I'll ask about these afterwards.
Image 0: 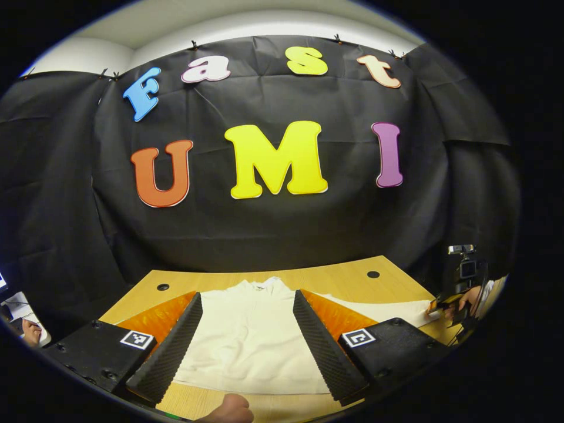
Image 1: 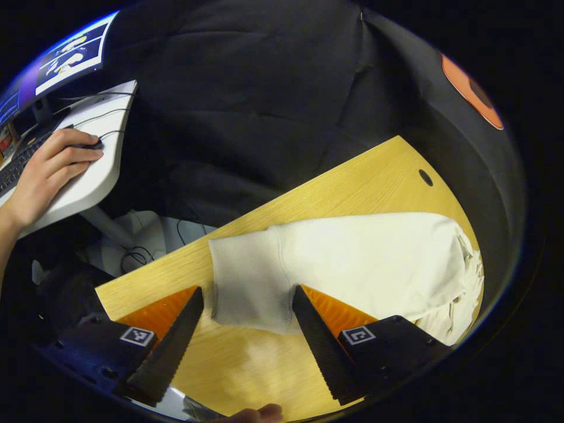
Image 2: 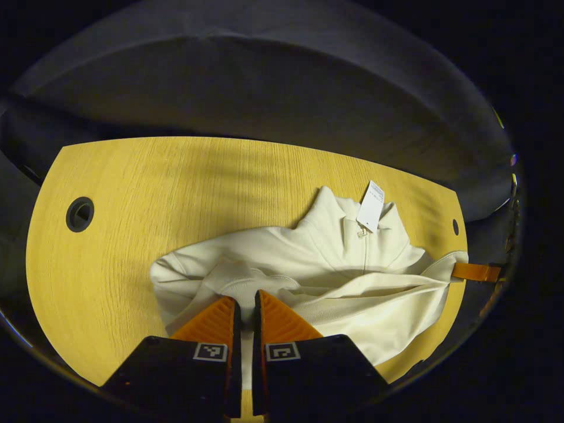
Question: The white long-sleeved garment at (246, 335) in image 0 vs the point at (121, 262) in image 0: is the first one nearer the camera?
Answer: yes

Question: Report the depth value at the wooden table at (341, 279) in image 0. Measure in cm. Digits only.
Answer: 63.5

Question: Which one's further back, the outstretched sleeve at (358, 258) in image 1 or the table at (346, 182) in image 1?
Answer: table

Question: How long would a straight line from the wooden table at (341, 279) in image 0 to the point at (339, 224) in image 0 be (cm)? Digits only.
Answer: 23.3

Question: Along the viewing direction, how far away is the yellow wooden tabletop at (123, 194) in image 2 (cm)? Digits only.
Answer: 17.3

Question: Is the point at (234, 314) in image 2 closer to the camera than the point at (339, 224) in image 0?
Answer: yes

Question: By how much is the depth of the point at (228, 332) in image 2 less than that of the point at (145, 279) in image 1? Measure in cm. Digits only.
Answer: 4.2

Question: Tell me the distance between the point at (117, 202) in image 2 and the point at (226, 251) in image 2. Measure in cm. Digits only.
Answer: 16.1

